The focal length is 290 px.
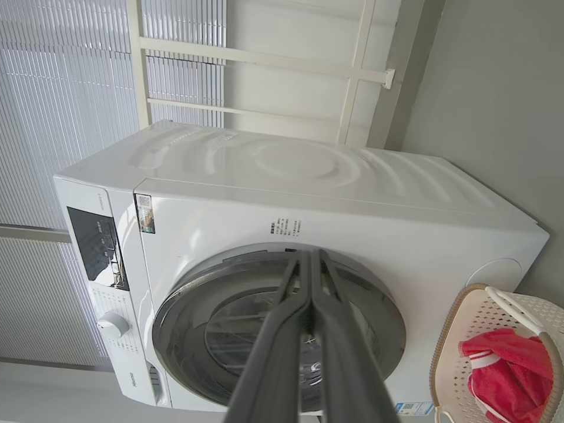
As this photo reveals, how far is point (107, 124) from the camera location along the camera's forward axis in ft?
4.587

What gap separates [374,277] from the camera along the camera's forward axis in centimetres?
46.4

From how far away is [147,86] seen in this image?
123.3 centimetres

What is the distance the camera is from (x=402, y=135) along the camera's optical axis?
3.792ft

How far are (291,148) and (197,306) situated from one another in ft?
1.397

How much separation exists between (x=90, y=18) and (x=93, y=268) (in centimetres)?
122.6

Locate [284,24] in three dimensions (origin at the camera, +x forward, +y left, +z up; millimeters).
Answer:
(1216, -7, 754)

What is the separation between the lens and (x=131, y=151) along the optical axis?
1.859 feet

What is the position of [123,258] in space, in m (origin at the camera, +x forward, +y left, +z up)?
(0.483, 0.260, -0.078)

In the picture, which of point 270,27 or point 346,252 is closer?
point 346,252

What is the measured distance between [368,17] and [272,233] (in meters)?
1.066

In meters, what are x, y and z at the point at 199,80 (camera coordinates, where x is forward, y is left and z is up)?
(1.301, 0.354, 0.558)

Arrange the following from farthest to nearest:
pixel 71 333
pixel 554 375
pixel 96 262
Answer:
1. pixel 71 333
2. pixel 96 262
3. pixel 554 375

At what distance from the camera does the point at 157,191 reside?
1.418 ft

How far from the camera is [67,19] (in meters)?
1.232

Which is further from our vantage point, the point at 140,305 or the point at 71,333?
the point at 71,333

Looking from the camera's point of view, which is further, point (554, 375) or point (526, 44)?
point (526, 44)

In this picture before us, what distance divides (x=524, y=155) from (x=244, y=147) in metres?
0.594

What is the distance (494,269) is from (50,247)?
209.1 centimetres

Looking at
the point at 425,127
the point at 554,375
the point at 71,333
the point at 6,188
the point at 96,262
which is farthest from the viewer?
the point at 71,333

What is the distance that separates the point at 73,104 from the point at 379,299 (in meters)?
1.553

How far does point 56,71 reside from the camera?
4.294 ft

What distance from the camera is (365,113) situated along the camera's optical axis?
1347 mm
